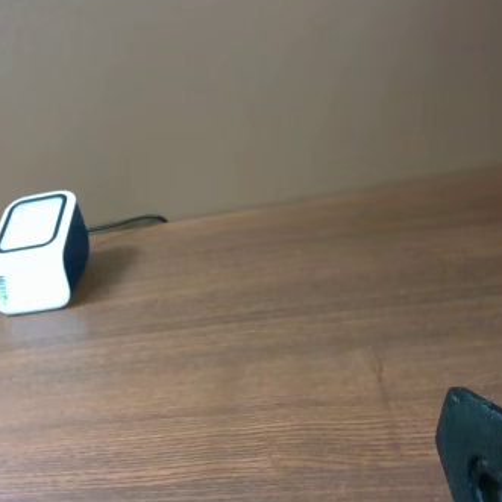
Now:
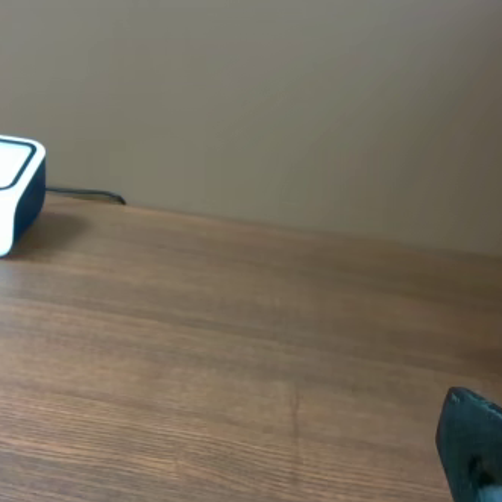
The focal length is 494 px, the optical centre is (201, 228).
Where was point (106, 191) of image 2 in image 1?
[146, 215]
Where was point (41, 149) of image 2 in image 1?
[72, 196]
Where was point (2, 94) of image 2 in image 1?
[23, 157]
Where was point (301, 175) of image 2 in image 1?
[325, 138]
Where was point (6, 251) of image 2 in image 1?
[67, 299]
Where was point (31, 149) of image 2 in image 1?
[62, 199]
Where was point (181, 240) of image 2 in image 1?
[227, 239]
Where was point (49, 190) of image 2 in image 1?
[92, 231]
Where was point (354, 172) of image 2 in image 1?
[378, 117]
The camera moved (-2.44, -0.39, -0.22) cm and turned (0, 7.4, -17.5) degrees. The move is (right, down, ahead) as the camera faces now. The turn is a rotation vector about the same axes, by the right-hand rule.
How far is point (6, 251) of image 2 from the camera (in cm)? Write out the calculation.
Match in image 1: (67, 299)
Lens distortion: small
With the camera's turn undone = (67, 299) rotated by (0, -7.4, 17.5) degrees = (-20, 247)
Parallax in x = -20 - 6 = -26 px
Pixels from centre = -20 - 201 = -221 px
Depth = (focal length * move right - pixels from centre * move ahead) / parallax = (494 * (-2.44) - (-221) * (-0.22)) / (-26) = (-1205.36 - 48.62) / (-26) = -1253.98 / (-26) = 48.2 cm
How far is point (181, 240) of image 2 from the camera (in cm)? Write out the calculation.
Match in image 1: (227, 239)
Lens distortion: small
With the camera's turn undone = (227, 239) rotated by (0, -7.4, 17.5) degrees = (160, 237)
Parallax in x = 160 - 181 = -21 px
Pixels from centre = 160 - 201 = -41 px
Depth = (focal length * move right - pixels from centre * move ahead) / parallax = (494 * (-2.44) - (-41) * (-0.22)) / (-21) = (-1205.36 - 9.02) / (-21) = -1214.38 / (-21) = 57.8 cm
